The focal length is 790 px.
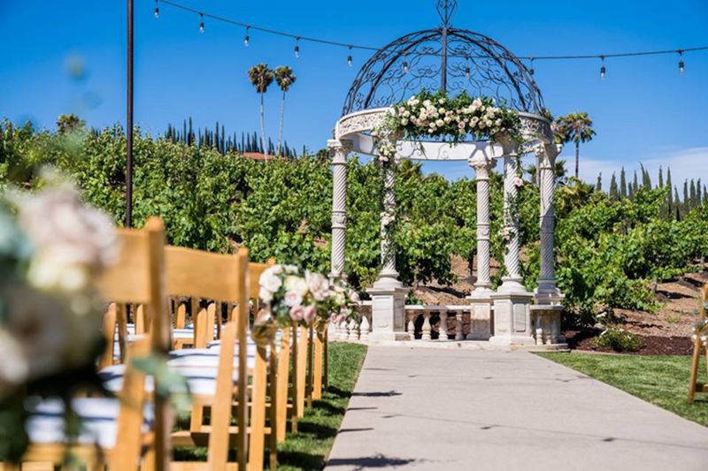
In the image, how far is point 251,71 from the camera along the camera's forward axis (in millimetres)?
64625

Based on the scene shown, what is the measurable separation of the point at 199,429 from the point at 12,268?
3471 mm

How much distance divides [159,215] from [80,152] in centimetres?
2104

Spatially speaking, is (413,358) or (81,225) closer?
(81,225)

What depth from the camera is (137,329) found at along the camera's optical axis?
5652 millimetres

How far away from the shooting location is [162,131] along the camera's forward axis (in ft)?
242

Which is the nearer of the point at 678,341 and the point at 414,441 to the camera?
the point at 414,441

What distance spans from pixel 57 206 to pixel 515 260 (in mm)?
13340

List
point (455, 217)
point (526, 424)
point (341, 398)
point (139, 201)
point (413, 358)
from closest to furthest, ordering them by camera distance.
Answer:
point (526, 424), point (341, 398), point (413, 358), point (139, 201), point (455, 217)

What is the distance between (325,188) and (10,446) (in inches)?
1192

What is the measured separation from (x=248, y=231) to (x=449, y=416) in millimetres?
19125

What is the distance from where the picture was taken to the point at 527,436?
16.6 ft

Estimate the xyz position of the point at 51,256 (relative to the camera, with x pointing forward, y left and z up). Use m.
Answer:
(1.23, 0.48, -0.03)

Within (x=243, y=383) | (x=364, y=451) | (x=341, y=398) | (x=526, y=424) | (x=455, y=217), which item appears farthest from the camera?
(x=455, y=217)

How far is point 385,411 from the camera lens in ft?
20.1

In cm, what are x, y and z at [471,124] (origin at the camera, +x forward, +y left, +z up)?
(1306, -195, 185)

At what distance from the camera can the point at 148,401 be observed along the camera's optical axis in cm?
268

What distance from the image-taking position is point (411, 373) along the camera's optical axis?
9.23 metres

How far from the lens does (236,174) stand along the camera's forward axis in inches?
1661

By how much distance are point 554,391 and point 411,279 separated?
585 inches

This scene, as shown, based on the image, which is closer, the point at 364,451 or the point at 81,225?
the point at 81,225

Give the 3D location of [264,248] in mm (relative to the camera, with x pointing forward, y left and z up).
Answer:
(22281, 2548, -377)

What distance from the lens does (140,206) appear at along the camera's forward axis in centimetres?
2203
